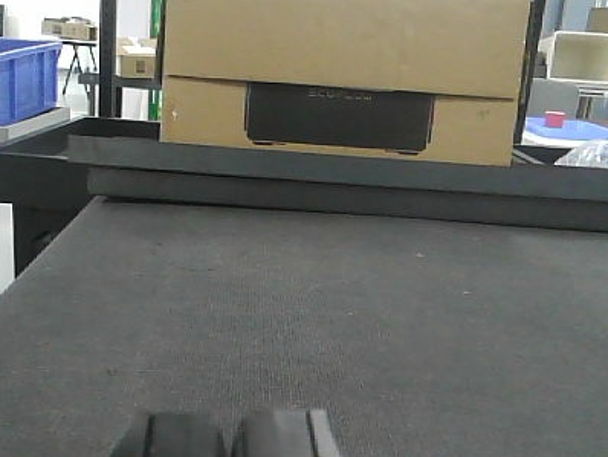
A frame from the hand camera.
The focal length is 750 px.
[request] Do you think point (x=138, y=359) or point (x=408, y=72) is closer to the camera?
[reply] Point (x=138, y=359)
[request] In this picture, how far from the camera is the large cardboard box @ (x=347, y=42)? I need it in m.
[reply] Approximately 0.997m
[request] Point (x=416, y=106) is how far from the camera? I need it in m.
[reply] Approximately 1.021m
